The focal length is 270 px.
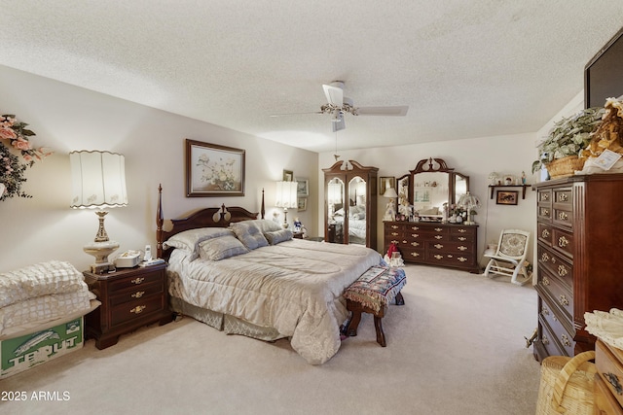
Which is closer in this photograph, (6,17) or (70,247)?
(6,17)

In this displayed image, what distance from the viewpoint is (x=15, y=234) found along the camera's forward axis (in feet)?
7.62

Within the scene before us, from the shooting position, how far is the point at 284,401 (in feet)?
5.93

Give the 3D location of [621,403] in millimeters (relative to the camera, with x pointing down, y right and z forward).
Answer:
(710, 1120, 970)

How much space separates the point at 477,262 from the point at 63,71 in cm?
613

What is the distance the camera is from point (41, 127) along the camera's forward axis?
2.45 metres

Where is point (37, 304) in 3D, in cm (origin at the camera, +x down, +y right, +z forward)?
(76, -213, 209)

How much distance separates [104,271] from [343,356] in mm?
2374

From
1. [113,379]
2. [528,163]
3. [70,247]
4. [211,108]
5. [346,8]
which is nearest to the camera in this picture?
[346,8]

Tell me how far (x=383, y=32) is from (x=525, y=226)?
15.2ft

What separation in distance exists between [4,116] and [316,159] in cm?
515

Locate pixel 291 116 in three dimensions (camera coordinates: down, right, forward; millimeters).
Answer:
(-1219, -266, 3576)

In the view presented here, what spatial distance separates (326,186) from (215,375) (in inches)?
176

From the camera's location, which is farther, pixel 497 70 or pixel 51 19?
pixel 497 70

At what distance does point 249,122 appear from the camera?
154 inches

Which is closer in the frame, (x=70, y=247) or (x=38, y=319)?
(x=38, y=319)

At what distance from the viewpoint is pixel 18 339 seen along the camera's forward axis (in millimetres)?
2064

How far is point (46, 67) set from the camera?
7.48 feet

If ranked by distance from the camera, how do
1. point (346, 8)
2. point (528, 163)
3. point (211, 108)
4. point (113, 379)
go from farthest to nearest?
1. point (528, 163)
2. point (211, 108)
3. point (113, 379)
4. point (346, 8)

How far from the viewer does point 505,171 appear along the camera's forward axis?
4.78m

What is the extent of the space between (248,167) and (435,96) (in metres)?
3.06

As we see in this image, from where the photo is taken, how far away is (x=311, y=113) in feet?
11.1

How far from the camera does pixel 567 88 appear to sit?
8.77 ft
